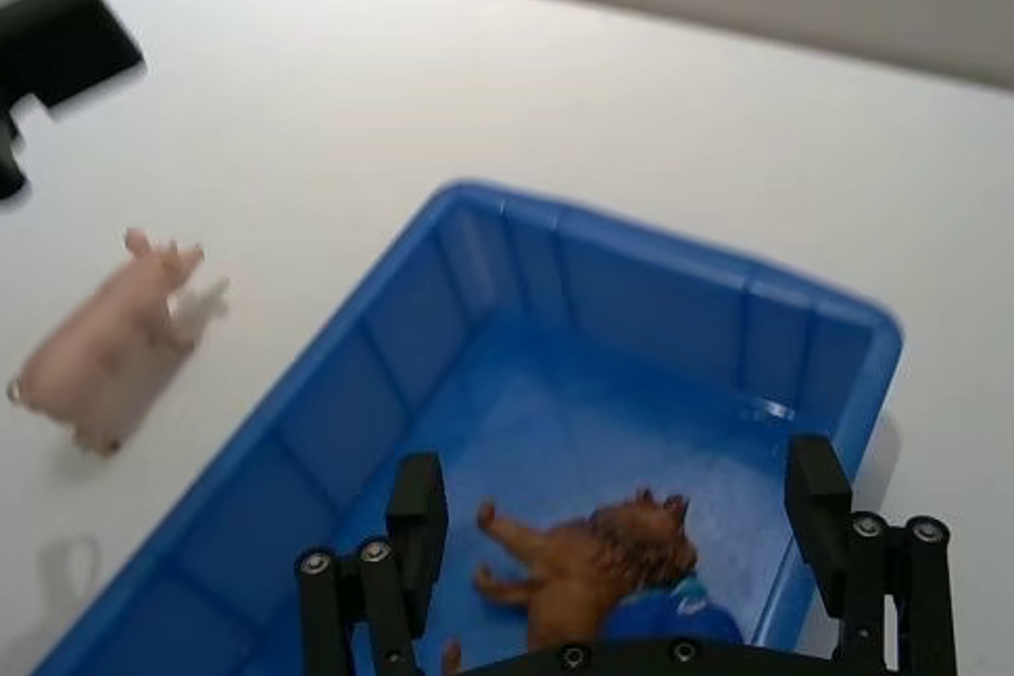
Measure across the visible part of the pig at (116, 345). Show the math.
Real span ≈ 8.7 cm
Edges: (59, 421), (189, 248)
Span in the image = √((189 - 59)² + (421 - 248)²) = 216 px
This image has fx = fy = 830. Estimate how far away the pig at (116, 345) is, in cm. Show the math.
Distance = focal length · real span / span in the image = 830 · 8.7 / 216 = 33.4 cm
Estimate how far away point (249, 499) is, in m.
0.265
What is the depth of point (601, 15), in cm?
51.9
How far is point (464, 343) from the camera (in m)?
0.358
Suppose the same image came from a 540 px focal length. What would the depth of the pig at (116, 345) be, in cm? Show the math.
Distance = focal length · real span / span in the image = 540 · 8.7 / 216 = 21.8 cm
